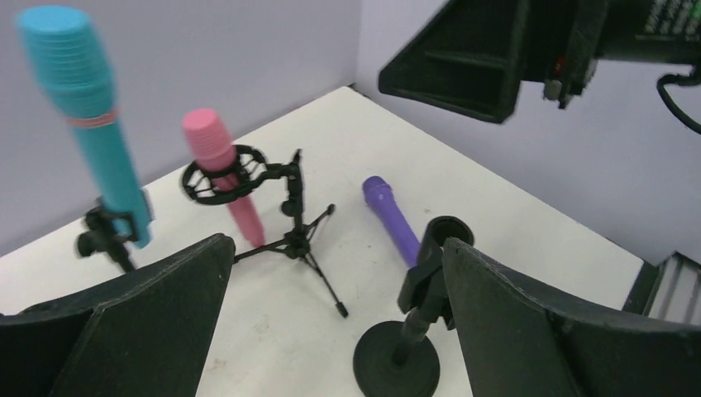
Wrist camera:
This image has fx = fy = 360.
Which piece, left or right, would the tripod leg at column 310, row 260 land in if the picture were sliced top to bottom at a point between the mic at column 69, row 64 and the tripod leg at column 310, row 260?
right

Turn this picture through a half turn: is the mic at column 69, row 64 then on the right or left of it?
right

